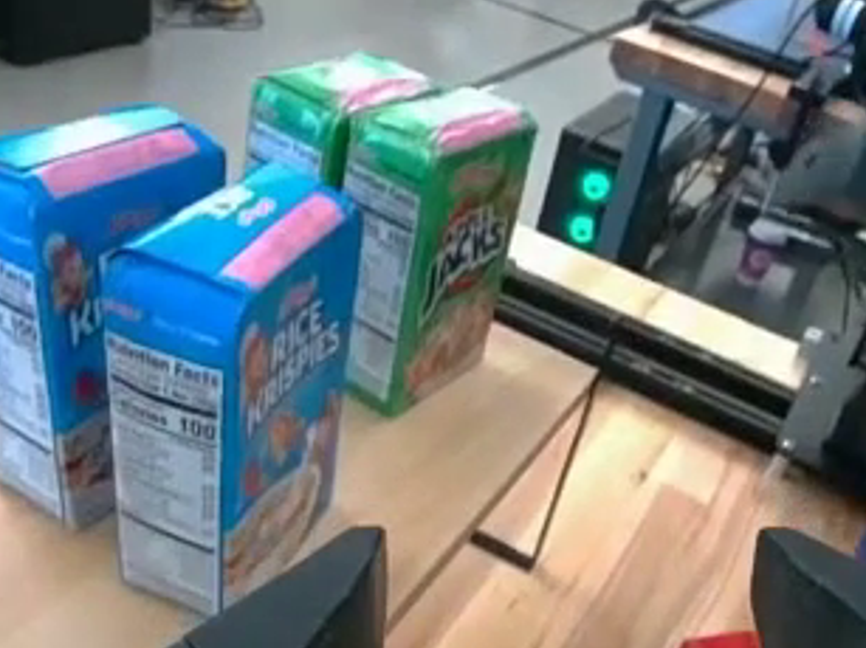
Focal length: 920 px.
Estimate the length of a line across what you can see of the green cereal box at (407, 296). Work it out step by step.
Real size ≈ 13.4 cm
Opposite edges: (383, 409), (454, 90)
Apparent size = sqrt((454 - 383)^2 + (409 - 90)^2) = 327 px
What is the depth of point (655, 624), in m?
0.534
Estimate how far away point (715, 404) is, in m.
0.705
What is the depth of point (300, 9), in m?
4.120
